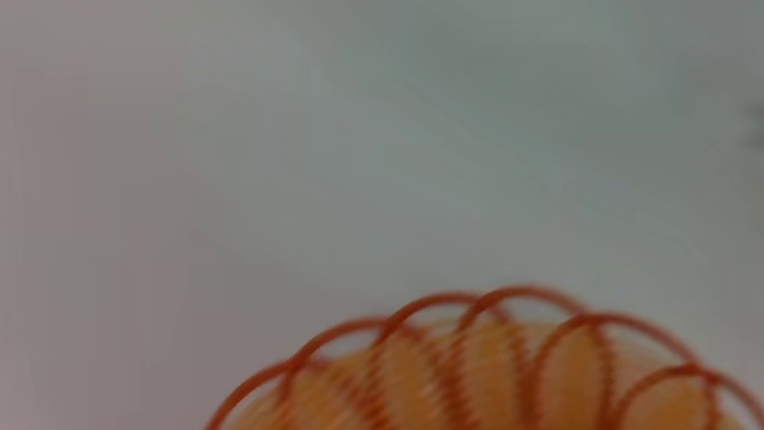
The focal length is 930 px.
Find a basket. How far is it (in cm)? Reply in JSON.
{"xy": [484, 406], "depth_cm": 31.8}
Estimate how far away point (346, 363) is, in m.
0.316
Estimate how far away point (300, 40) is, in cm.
44.8
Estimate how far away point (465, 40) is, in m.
0.485
